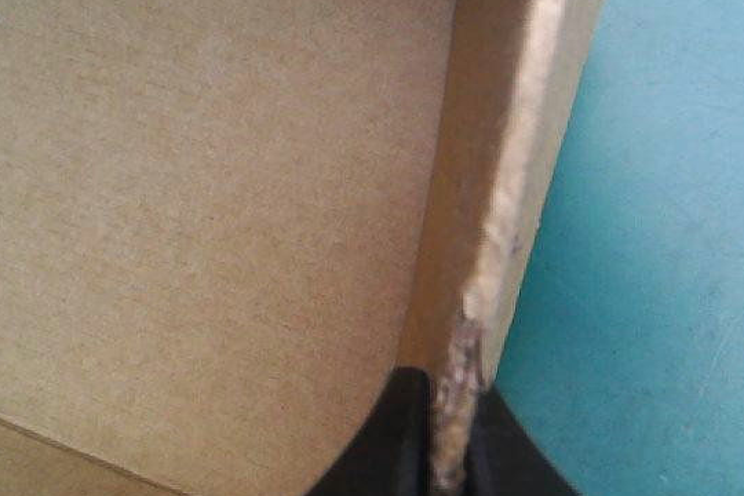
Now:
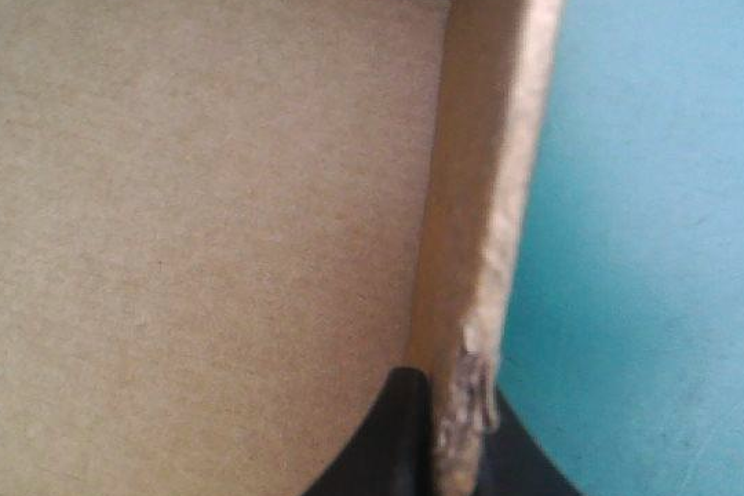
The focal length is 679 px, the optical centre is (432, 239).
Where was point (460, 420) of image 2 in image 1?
moved
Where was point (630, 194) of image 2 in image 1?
[650, 116]
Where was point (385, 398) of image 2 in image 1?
on the gripper
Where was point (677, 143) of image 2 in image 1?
[689, 68]
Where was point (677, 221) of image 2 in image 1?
[692, 136]
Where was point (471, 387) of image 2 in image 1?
moved
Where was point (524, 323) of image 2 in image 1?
[560, 236]
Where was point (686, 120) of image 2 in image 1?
[697, 46]
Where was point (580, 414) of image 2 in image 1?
[614, 314]
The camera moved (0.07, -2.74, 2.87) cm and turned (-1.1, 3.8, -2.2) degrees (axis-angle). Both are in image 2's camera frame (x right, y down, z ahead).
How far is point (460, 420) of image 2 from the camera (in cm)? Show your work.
Match in image 1: it moved, so can't triangulate
Depth by eye ≈ 9.6 cm
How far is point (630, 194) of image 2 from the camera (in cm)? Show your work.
Match in image 1: (650, 116)
Lens distortion: small
With the camera's turn undone = (650, 116) rotated by (1.1, -3.8, 2.2) degrees = (607, 112)
Shift in y = 112 − 194 = -82 px
Pixels from centre = 112 − 239 = -127 px
Depth = (focal length × move down − pixels from centre × move ahead) / shift = (679 × (-2.74) − (-127) × 2.87) / (-82) = (-1860.46 − (-364.49)) / (-82) = -1495.97 / (-82) = 18.2 cm
